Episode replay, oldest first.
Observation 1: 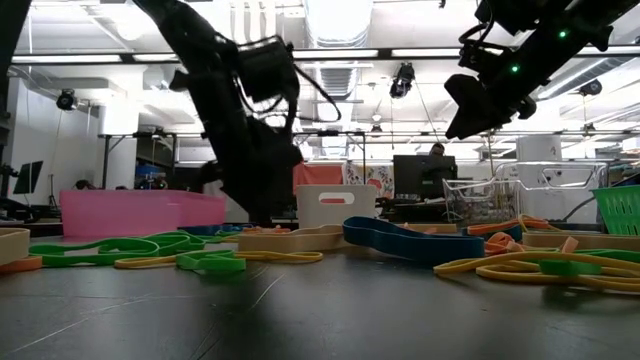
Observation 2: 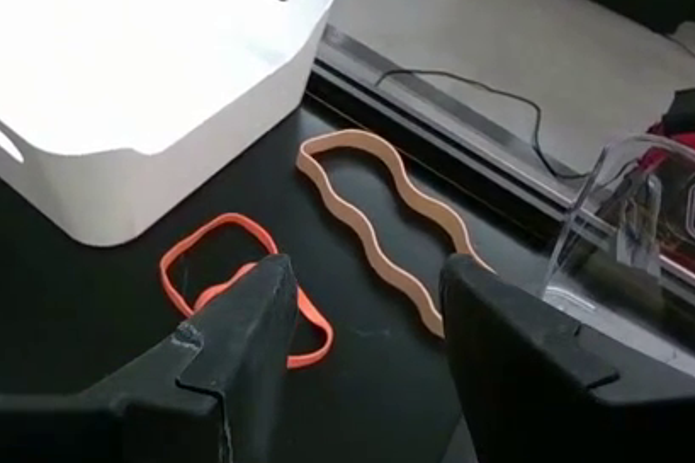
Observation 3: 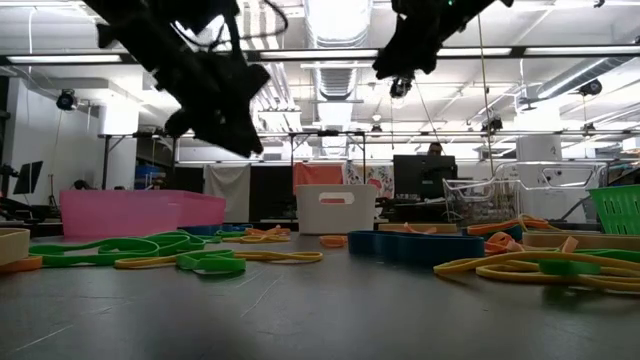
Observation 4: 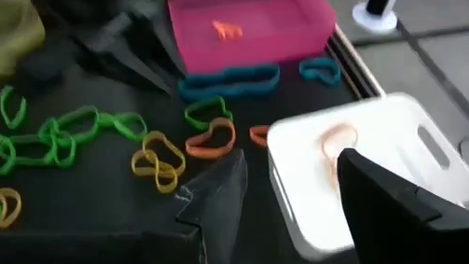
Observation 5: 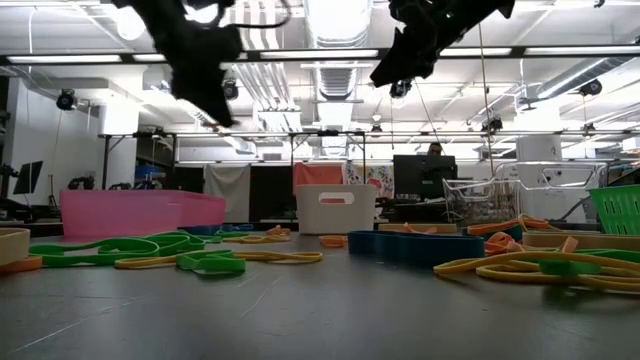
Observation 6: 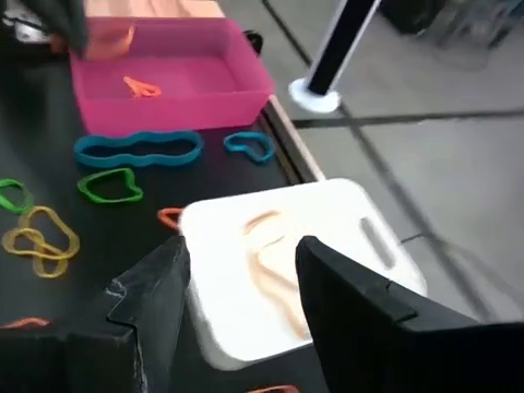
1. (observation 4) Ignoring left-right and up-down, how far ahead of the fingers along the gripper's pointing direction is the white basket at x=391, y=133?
~258 millimetres
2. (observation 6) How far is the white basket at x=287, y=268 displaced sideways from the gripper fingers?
67 millimetres right
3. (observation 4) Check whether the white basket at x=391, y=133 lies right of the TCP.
yep
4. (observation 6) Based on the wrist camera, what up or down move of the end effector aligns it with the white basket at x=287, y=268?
151 millimetres down
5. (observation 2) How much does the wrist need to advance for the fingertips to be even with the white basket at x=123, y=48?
~265 millimetres
